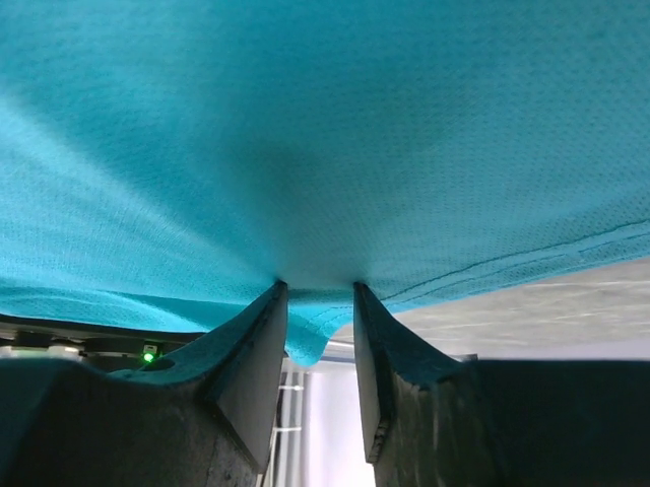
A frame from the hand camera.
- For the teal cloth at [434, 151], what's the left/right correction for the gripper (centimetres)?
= 2.5 to the right
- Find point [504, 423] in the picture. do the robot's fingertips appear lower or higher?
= higher
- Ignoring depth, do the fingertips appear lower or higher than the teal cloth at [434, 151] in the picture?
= lower
